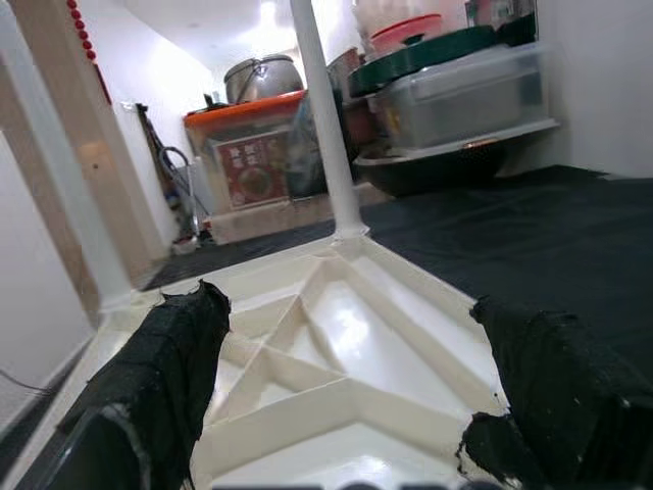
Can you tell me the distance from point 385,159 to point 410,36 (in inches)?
23.34

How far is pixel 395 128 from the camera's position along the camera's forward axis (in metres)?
0.90

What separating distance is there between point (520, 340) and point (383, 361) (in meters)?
0.26

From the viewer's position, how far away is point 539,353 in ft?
0.26

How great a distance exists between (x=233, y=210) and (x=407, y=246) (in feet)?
2.35

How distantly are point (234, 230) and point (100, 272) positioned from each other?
2.136 ft

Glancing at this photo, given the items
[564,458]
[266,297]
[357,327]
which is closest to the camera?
[564,458]

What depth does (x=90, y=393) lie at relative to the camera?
0.06 meters

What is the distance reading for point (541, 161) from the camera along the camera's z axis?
867mm

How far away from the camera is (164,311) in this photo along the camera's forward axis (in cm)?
8.4

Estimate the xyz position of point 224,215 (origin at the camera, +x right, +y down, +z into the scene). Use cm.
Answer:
(-29.1, -8.0, 116.7)

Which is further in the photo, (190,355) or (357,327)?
(357,327)

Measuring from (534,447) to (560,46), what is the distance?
85.8 cm

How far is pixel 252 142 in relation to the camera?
1136mm

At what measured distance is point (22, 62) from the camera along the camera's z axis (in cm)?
45.3

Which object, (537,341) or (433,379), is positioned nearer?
(537,341)

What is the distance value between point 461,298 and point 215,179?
0.96 meters

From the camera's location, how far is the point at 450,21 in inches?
44.38

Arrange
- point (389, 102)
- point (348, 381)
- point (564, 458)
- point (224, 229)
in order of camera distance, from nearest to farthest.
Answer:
point (564, 458)
point (348, 381)
point (389, 102)
point (224, 229)

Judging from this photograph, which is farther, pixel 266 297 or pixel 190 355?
pixel 266 297

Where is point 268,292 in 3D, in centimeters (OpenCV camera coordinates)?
(-7.6, 6.1, 52.9)

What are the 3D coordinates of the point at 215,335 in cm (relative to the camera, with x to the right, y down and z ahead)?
(-2.7, 2.1, 9.8)

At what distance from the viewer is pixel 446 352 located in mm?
301
